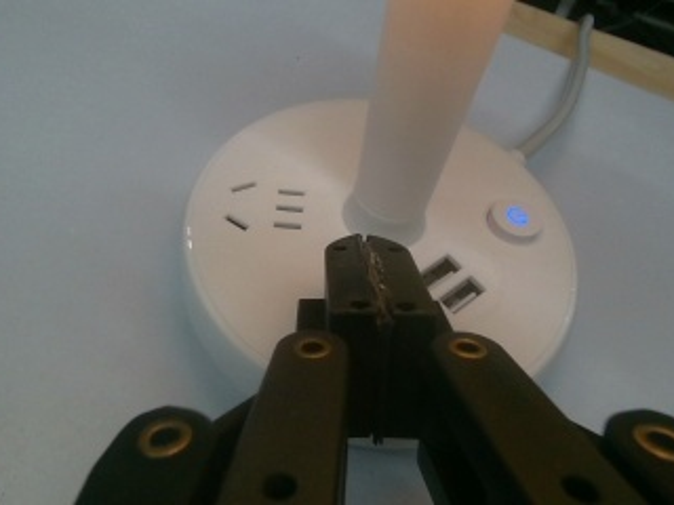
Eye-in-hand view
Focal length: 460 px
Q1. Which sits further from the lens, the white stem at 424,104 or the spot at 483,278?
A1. the spot at 483,278

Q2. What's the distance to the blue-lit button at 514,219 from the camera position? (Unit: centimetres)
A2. roughly 13.9 cm

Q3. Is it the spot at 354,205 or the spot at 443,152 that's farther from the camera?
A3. the spot at 354,205

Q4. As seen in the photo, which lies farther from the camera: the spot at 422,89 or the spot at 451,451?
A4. the spot at 422,89

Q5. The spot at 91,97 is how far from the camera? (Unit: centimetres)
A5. roughly 19.5 cm

